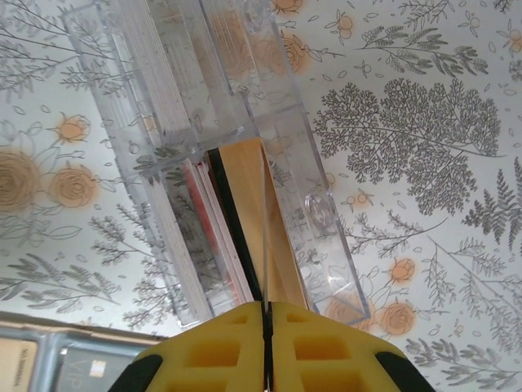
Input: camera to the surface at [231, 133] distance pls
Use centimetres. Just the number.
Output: 22.6
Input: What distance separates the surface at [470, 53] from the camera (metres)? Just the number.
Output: 0.249
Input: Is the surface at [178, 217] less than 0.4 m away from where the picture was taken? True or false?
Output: True.
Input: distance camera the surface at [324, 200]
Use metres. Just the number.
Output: 0.238
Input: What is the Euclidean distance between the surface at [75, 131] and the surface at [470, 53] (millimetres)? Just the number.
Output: 300
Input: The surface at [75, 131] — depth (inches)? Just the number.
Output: 8.3
